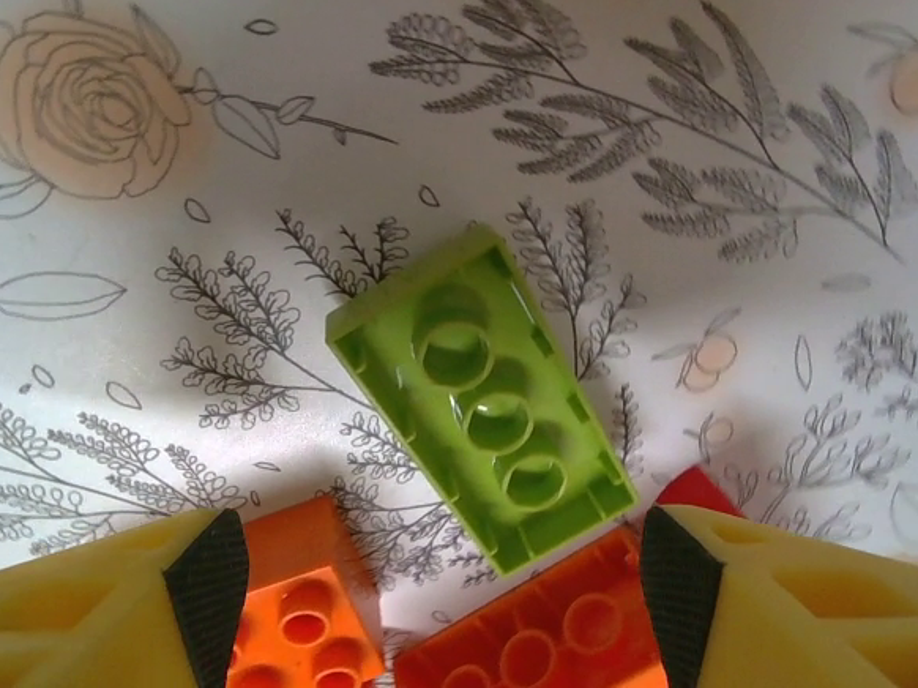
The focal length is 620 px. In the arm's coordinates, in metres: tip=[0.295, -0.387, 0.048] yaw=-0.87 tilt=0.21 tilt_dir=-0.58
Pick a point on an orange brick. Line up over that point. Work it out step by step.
Orange brick: pixel (308, 631)
Going straight down, the gripper lands at: (423, 469)
Gap right in the image ≈ -0.023 m
Gap up in the image ≈ -0.028 m
Image right, in the arm's axes = (cos(yaw), sin(yaw)) = (cos(-0.87), sin(-0.87)) = (0.645, -0.764)
Image up, in the arm's axes = (-sin(yaw), cos(yaw)) = (0.764, 0.645)
Move = gap right × image right + gap up × image up = -0.023 × (0.645, -0.764) + (-0.028) × (0.764, 0.645) = (-0.036, 0.000) m
Goal = tip + move = (0.295, -0.387) + (-0.036, 0.000) = (0.259, -0.387) m
Distance to move = √((-0.036)² + 0.000²) = 0.036 m
Lined up before moving (within 0.02 m)? 0.036 ≥ 0.02, so no
